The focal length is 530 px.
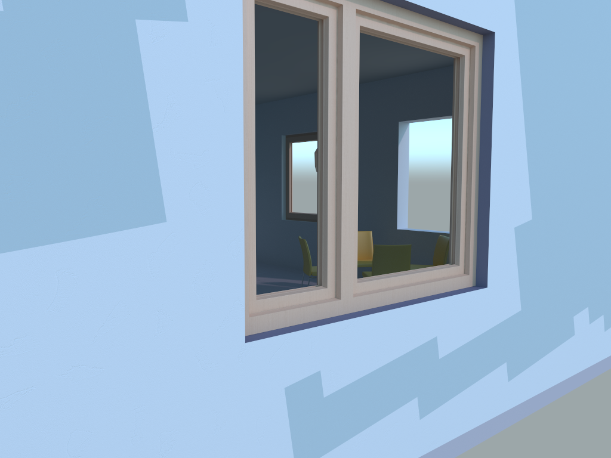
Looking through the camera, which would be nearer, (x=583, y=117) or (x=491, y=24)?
(x=491, y=24)

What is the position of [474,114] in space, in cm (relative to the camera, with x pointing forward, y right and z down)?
(263, 84, -57)

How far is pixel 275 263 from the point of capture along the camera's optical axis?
26.8ft

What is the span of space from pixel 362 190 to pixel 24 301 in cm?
562

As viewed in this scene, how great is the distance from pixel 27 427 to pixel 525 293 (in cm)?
252

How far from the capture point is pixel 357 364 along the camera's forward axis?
209 centimetres

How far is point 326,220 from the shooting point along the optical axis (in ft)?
6.79

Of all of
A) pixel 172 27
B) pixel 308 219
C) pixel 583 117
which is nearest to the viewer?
pixel 172 27

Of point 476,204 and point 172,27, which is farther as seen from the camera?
point 476,204

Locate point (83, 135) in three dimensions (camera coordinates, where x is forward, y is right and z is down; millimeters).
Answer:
(1363, -571, -242)

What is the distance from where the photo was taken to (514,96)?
108 inches

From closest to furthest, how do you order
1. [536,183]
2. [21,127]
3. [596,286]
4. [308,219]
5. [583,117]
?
1. [21,127]
2. [536,183]
3. [583,117]
4. [596,286]
5. [308,219]

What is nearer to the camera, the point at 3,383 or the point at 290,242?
the point at 3,383

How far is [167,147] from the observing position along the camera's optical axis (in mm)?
1515

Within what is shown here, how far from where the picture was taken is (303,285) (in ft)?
21.5

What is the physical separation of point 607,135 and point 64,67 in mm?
3465

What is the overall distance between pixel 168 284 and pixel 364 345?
0.91 metres

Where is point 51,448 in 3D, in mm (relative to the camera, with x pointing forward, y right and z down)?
(1360, -654, 565)

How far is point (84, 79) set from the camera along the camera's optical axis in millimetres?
1356

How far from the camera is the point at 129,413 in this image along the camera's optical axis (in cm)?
149

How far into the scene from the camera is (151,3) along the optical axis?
1459 millimetres

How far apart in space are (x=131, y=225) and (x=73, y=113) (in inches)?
12.9

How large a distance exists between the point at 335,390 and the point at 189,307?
740 mm
